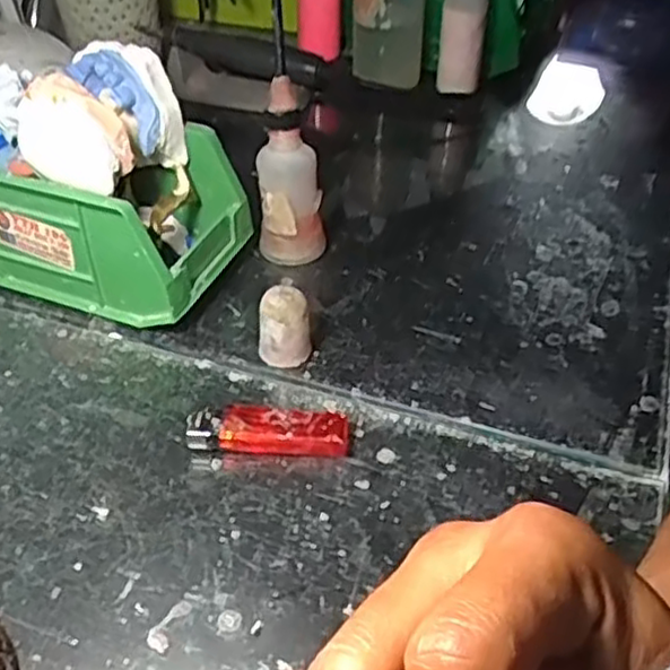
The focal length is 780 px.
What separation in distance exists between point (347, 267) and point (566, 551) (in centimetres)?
35.3

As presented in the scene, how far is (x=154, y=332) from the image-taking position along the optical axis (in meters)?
0.461

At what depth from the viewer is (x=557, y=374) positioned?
438 millimetres

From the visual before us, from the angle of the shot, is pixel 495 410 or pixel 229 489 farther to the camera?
pixel 495 410

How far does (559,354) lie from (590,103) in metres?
1.294

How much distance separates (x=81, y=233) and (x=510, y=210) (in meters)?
0.297

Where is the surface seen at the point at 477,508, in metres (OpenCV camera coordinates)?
(0.069, 0.084, 0.375)

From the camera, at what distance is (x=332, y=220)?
89.8cm

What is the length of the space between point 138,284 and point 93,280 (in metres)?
0.036

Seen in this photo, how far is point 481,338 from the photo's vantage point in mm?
457

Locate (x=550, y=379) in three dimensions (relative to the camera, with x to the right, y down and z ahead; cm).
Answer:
(12.0, 2.5, 43.6)

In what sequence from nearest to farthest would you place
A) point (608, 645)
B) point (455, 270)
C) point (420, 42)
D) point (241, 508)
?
point (608, 645) → point (241, 508) → point (455, 270) → point (420, 42)

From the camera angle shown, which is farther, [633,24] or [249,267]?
[633,24]

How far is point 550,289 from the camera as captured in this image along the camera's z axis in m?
0.491

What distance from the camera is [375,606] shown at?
0.176m

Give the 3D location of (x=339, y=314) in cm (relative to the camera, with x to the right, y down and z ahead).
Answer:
(0.3, -1.2, 47.4)

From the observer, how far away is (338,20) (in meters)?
0.734

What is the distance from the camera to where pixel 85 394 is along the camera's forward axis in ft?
1.394

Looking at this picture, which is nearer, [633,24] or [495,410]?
[495,410]

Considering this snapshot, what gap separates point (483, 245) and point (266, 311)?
0.177m

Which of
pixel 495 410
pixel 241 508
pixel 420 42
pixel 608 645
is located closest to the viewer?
pixel 608 645

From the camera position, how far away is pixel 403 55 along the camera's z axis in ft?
2.242

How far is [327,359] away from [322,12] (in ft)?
1.394
